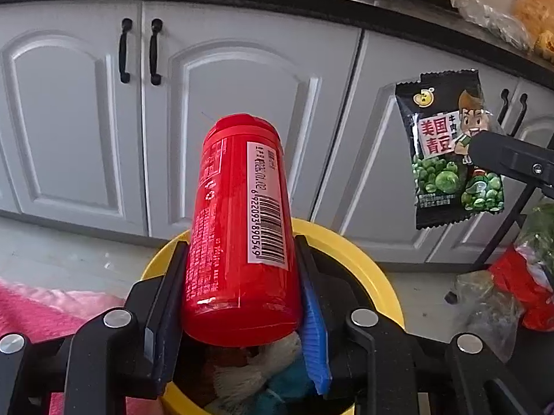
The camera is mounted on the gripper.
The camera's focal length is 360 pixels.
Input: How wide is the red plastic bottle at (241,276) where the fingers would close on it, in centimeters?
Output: 3.1 centimeters
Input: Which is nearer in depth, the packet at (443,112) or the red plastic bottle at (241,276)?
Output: the red plastic bottle
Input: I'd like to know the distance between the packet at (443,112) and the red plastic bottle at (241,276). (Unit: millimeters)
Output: 137 millimeters
